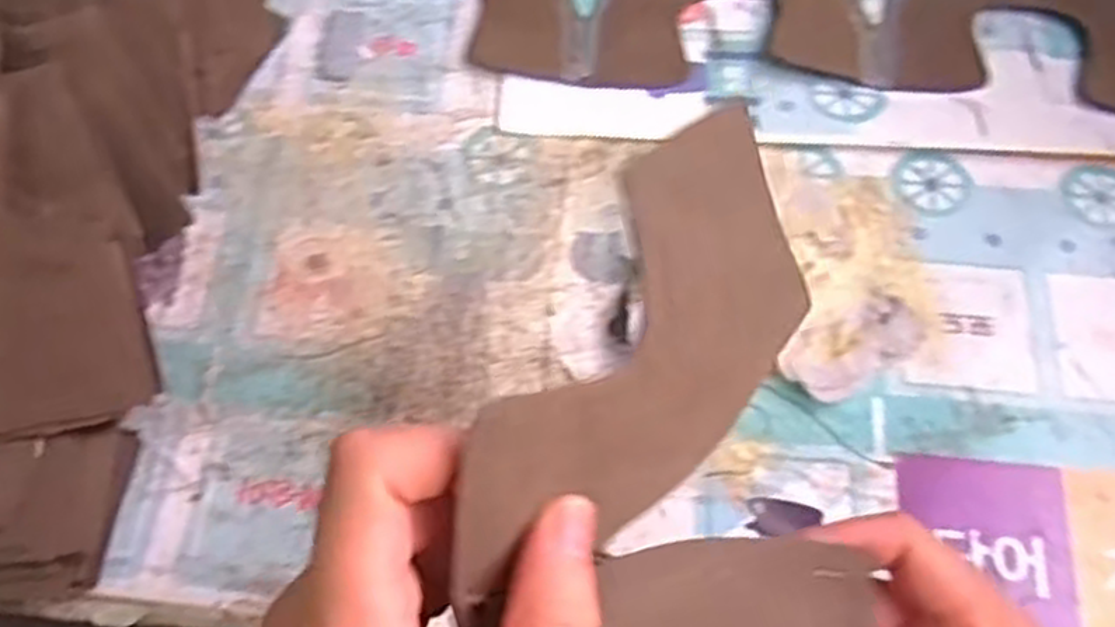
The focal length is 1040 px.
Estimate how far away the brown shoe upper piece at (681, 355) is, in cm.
27.9
